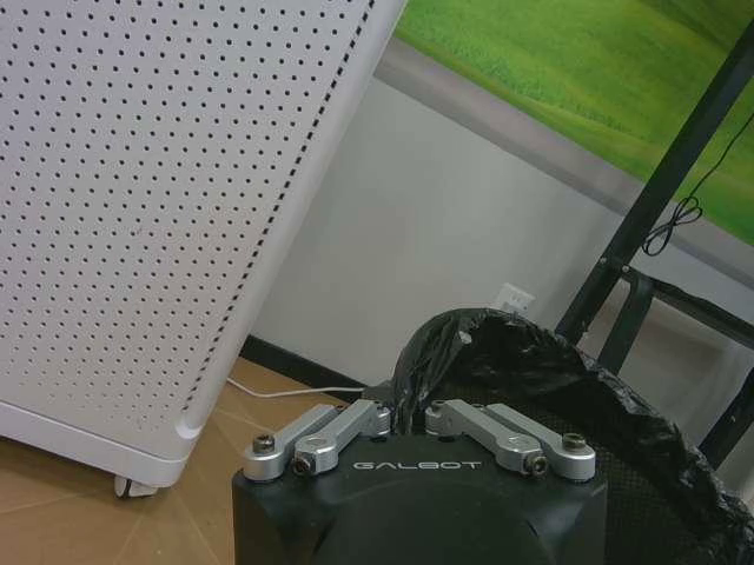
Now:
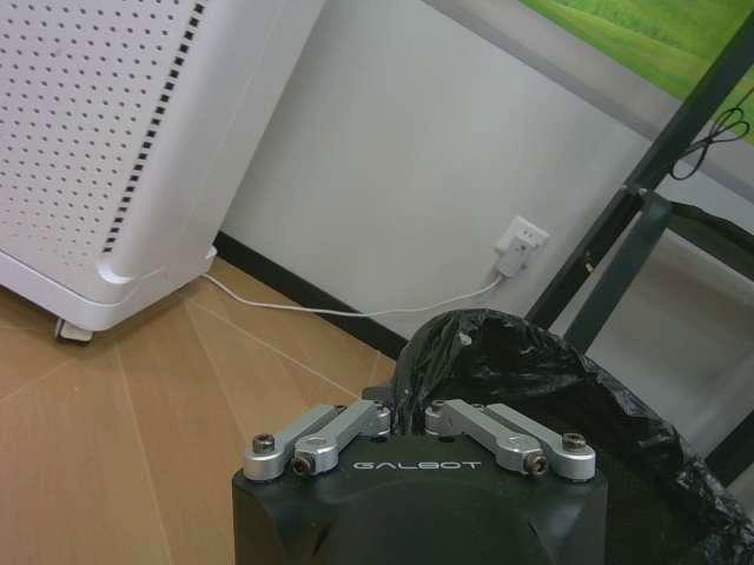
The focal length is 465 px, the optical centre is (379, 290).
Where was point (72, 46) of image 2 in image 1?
[152, 224]
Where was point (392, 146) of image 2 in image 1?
[389, 229]
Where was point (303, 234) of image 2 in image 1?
[305, 317]
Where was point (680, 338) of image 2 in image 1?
[647, 373]
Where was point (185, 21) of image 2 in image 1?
[272, 197]
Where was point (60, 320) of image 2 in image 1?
[125, 480]
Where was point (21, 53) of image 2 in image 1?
[95, 232]
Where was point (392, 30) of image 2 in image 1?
[383, 123]
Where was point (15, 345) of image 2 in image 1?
[83, 516]
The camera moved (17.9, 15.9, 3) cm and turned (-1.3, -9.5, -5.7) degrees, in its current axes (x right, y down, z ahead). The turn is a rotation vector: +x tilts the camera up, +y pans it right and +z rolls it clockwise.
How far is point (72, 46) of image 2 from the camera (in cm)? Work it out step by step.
In image 1: (152, 224)
Lens distortion: small
With the camera's turn undone = (152, 224) rotated by (1.3, 9.5, 5.7) degrees = (248, 200)
Disparity in x = 248 - 72 = 176 px
Pixels from centre = 248 - 379 = -131 px
Depth = (focal length × move right - pixels from centre × move ahead) / disparity = (465 × 17.9 - (-131) × 3) / 176 = (8323.5 - (-393)) / 176 = 8716.5 / 176 = 49.5 cm
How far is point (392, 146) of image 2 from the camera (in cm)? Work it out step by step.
In image 1: (389, 229)
Lens distortion: small
With the camera's turn undone = (389, 229) rotated by (1.3, 9.5, 5.7) degrees = (474, 222)
Disparity in x = 474 - 392 = 82 px
Pixels from centre = 474 - 379 = 95 px
Depth = (focal length × move right - pixels from centre × move ahead) / disparity = (465 × 17.9 - 95 × 3) / 82 = (8323.5 - 285) / 82 = 8038.5 / 82 = 98.0 cm
